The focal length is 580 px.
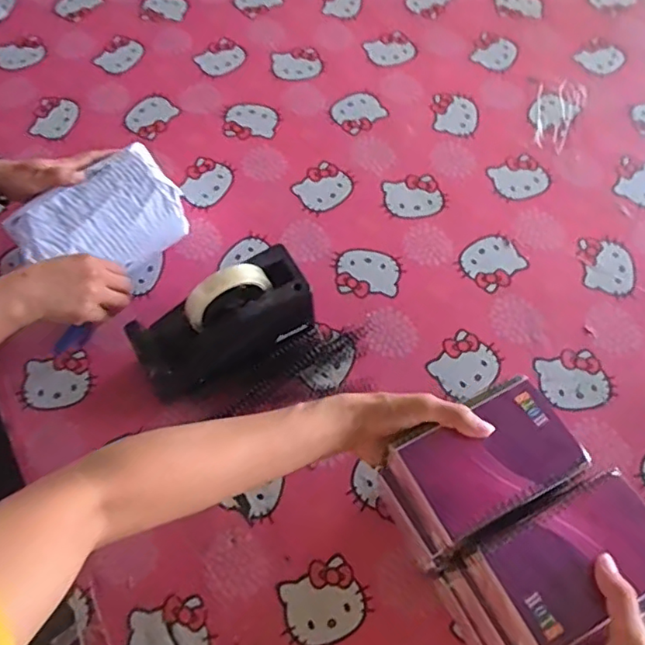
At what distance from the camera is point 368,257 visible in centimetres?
77.1

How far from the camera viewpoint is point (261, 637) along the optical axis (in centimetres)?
56.3

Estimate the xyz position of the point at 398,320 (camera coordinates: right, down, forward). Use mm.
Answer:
(95, -2, 722)

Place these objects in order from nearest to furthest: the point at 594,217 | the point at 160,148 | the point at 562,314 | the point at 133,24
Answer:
the point at 562,314, the point at 594,217, the point at 160,148, the point at 133,24

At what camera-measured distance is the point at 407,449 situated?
1.538 ft

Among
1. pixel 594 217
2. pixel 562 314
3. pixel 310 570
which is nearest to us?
pixel 310 570

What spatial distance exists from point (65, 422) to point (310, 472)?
0.980 feet

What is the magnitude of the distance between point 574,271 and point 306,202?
1.231 ft

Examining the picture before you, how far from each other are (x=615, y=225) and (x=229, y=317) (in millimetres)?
546

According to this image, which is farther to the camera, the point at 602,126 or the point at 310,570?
the point at 602,126

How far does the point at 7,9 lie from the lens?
3.620 ft

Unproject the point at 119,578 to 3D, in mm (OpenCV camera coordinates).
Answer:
(-207, 262, 586)

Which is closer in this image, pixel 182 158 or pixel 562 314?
pixel 562 314

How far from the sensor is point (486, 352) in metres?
0.700

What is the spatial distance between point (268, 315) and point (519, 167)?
1.533ft

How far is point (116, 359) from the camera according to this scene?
2.327ft

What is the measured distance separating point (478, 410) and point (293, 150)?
542 millimetres

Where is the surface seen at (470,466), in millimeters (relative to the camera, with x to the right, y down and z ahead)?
(120, 117, 464)

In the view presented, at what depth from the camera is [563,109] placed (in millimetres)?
907

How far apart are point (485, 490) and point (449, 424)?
2.28 inches

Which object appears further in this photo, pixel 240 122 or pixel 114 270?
pixel 240 122

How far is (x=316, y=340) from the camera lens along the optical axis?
693mm

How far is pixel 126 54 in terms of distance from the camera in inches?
39.53
